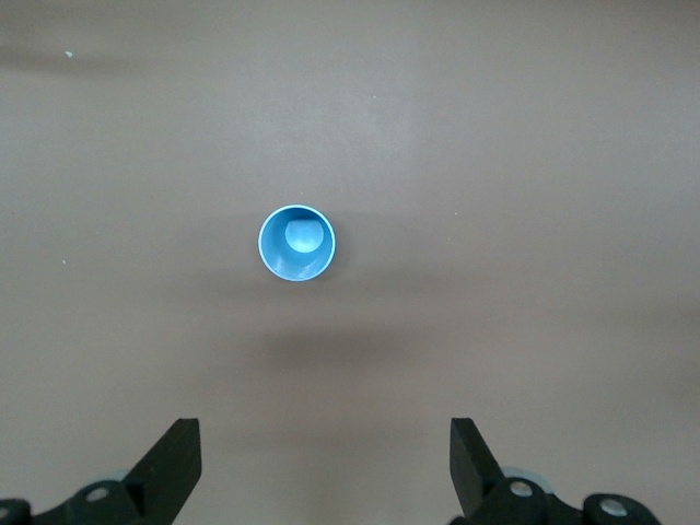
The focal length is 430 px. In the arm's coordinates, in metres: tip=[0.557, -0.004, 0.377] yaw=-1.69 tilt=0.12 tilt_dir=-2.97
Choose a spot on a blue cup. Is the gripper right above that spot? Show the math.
Blue cup: pixel (298, 237)
Where the gripper would land: (334, 254)
Gap right in the picture ≈ -0.045 m
Gap up in the picture ≈ 0.023 m
Picture right, in the arm's axes = (cos(yaw), sin(yaw)) = (cos(-1.69), sin(-1.69)) = (-0.119, -0.993)
Picture up, in the arm's axes = (-sin(yaw), cos(yaw)) = (0.993, -0.119)
Move = gap right * picture right + gap up * picture up = -0.045 * (-0.119, -0.993) + 0.023 * (0.993, -0.119) = (0.028, 0.042) m
Goal = tip + move = (0.557, -0.004) + (0.028, 0.042) = (0.585, 0.038) m
Distance to move = sqrt(0.028^2 + 0.042^2) = 0.050 m
Lined up (within 0.02 m)? 0.050 >= 0.02, so no
